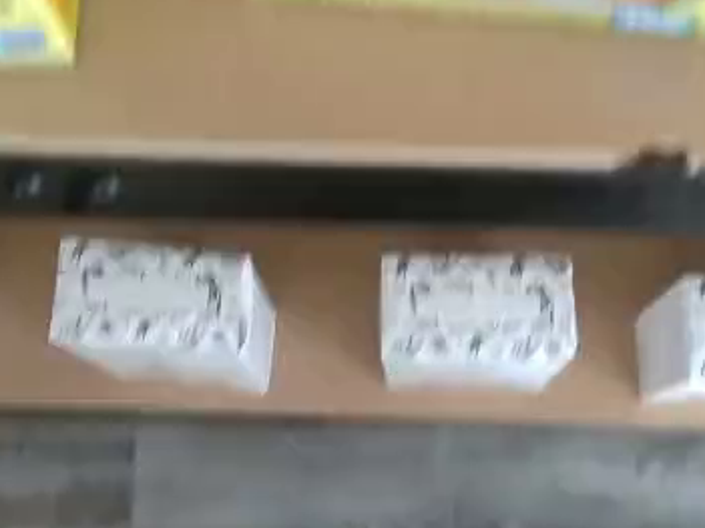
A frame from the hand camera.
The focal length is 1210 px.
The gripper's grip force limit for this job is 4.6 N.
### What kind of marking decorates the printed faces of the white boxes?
Dark, scattered pattern

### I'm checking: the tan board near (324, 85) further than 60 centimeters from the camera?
no

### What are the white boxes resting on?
A tan shelf

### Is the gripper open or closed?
It can't be told, because no gripper fingers are clearly visible in the photo.

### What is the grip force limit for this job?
4.6 N

